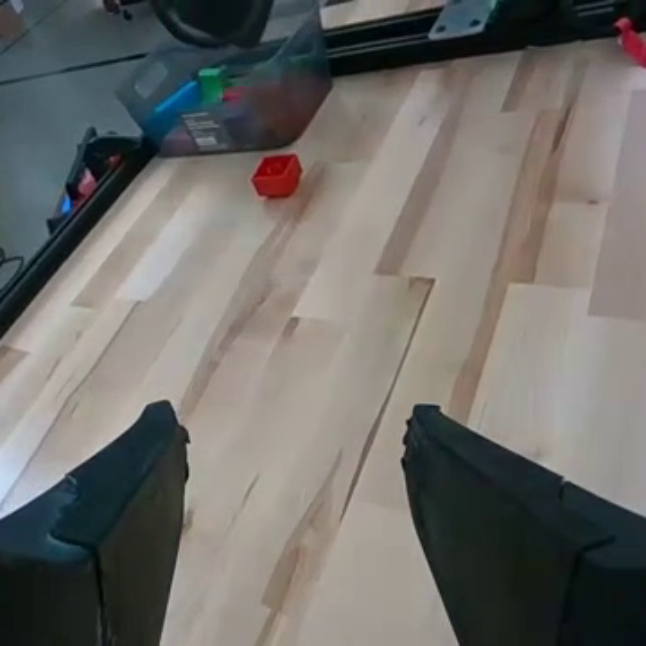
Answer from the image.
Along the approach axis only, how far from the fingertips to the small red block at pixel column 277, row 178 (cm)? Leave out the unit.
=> 39.9
